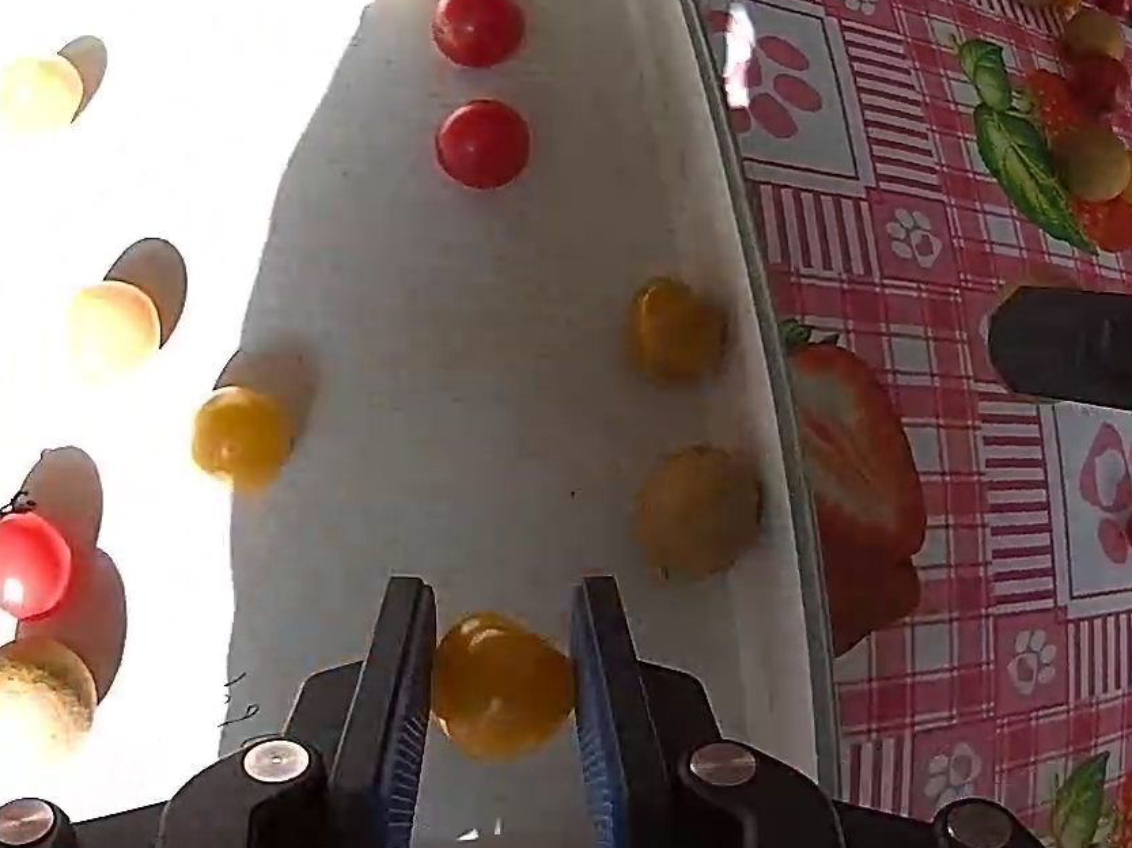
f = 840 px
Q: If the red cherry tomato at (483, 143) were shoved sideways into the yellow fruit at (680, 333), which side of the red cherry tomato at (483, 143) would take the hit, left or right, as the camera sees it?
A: right
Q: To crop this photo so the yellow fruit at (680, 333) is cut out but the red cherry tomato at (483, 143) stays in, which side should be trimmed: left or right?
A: right
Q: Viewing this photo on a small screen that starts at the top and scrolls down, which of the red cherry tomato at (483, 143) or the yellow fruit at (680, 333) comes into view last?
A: the yellow fruit
